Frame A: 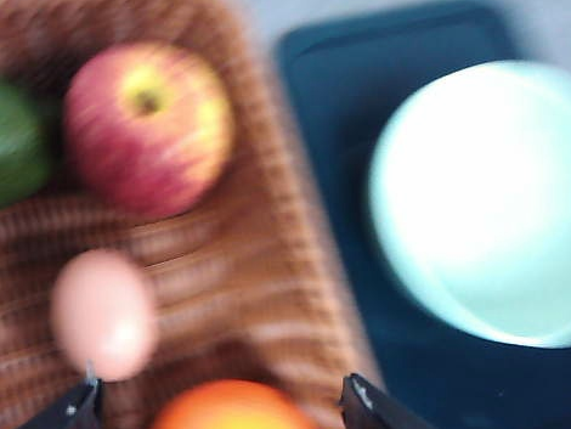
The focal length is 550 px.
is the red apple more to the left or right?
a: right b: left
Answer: b
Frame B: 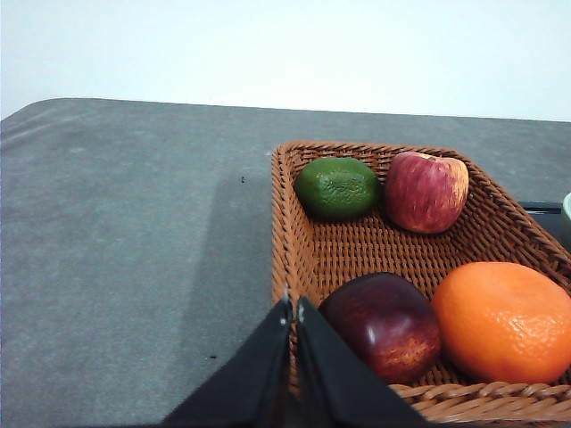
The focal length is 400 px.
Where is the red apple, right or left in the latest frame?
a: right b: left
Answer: a
